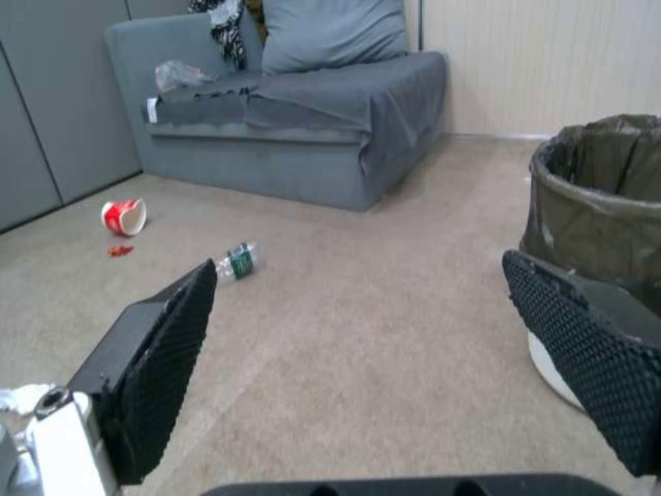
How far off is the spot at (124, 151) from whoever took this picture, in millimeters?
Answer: 1706 millimeters.
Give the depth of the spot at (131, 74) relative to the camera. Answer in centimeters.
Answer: 158.0 centimeters.
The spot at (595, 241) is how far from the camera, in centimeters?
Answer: 37.3 centimeters.
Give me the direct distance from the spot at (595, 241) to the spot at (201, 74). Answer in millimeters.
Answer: 1665 millimeters.
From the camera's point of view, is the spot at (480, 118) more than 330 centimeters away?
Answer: No.
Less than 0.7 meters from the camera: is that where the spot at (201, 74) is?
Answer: No.
